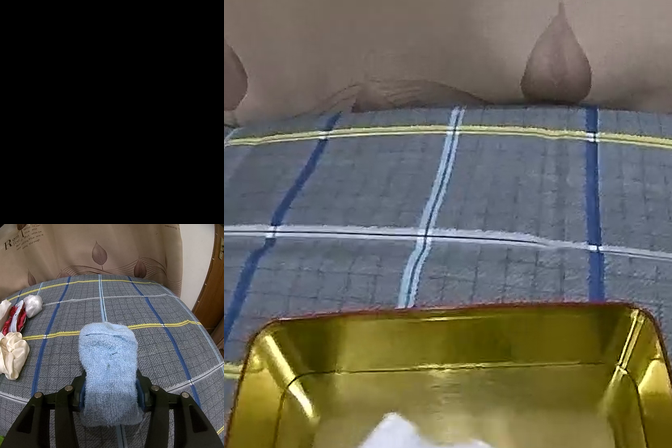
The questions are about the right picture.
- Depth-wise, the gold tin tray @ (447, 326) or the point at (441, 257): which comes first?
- The gold tin tray @ (447, 326).
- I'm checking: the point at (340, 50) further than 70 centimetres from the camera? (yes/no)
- No.
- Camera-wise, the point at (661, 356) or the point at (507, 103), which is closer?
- The point at (661, 356).
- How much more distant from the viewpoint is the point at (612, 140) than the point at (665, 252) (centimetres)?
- 7.4 centimetres.
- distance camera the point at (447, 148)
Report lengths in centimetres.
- 36.9 centimetres.
